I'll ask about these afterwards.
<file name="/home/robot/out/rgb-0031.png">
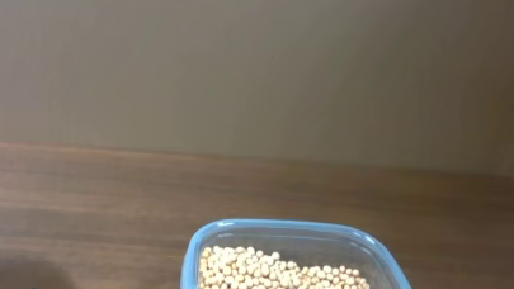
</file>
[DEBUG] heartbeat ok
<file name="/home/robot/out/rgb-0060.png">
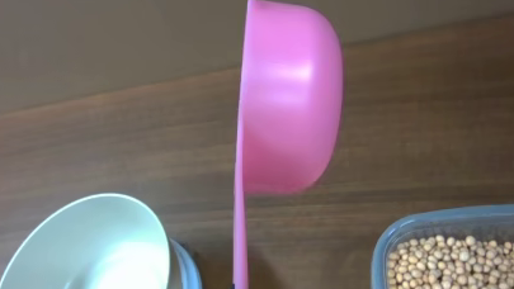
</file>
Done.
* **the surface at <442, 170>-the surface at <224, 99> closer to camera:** surface at <442, 170>
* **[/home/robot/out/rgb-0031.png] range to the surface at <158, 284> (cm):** 36.2
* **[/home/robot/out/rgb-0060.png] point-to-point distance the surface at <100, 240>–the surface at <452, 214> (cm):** 32.3
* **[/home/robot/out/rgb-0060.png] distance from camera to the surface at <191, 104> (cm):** 57.4
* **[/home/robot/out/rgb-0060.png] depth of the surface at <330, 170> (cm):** 44.6
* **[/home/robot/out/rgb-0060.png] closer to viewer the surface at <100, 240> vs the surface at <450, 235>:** surface at <450, 235>
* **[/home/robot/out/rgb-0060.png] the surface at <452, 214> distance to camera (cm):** 30.7
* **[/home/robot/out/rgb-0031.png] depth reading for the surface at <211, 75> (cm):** 58.9
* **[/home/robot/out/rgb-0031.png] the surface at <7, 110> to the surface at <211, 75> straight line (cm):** 29.8
